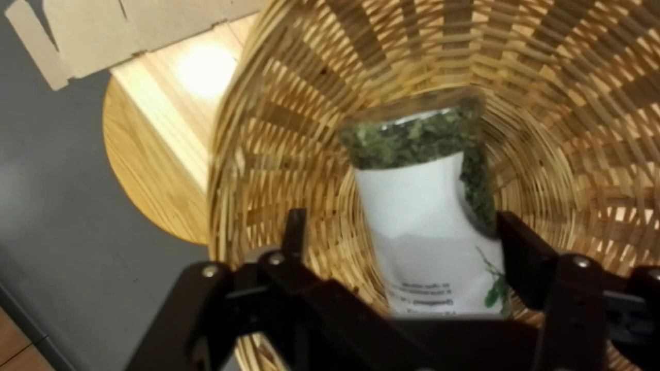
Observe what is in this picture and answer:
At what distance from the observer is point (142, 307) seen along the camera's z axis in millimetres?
1580

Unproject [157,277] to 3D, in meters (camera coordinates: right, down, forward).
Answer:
(-0.690, 0.368, 1.509)

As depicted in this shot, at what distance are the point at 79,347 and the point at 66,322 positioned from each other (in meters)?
0.136

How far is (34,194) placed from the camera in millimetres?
1556

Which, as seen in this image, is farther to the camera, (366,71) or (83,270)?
(83,270)

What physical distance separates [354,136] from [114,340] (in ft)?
6.451

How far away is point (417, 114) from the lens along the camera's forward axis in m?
0.114

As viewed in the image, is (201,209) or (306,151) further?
(201,209)

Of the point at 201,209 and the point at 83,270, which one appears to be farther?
the point at 83,270

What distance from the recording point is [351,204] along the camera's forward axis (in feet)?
0.583

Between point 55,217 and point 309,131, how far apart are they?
5.921ft

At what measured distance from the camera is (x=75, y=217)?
152.7 centimetres

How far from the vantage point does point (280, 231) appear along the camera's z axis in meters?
0.159

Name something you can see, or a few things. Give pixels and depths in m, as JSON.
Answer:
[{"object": "brown basket", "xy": [289, 129], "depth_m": 0.142}, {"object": "herb packet", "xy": [423, 201], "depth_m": 0.123}]

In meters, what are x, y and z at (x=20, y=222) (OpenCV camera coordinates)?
(-1.329, 0.159, 1.625)

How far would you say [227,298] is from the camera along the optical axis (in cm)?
10.6

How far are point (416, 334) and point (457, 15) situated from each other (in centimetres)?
10.8

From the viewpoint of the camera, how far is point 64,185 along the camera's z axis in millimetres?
1494
